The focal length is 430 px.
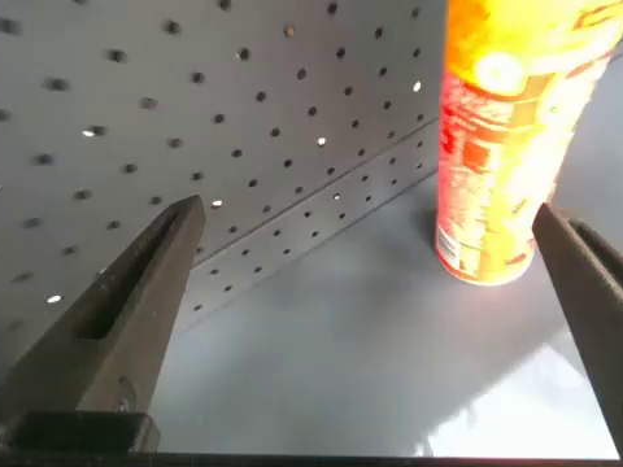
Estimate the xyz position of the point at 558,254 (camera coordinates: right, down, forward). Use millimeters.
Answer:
(66, 6, 110)

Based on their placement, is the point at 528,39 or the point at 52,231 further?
the point at 52,231

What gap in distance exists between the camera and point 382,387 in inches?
10.21

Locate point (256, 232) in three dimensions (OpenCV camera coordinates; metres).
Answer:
(-0.036, 0.000, 0.282)

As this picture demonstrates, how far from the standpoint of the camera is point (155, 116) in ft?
0.646

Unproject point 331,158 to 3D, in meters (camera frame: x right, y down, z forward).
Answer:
(0.013, -0.047, 0.272)

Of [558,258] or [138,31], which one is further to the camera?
[138,31]

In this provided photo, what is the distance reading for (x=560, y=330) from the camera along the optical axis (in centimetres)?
25.9

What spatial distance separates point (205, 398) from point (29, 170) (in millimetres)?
169

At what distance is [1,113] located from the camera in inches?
6.54

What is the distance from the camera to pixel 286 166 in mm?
258

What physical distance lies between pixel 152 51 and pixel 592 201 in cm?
31.1

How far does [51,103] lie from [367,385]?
220 mm

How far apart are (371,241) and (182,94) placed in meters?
0.177

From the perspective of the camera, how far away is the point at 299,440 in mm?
250

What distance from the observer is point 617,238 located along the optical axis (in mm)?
288

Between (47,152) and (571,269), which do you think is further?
(47,152)

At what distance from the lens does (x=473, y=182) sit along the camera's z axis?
210mm

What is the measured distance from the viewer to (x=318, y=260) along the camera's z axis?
320mm

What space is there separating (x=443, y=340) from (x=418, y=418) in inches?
2.04

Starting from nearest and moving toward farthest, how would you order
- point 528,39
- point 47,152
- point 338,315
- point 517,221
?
1. point 528,39
2. point 47,152
3. point 517,221
4. point 338,315

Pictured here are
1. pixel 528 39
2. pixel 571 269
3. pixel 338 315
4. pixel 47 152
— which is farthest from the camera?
pixel 338 315

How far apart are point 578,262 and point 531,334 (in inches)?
7.34
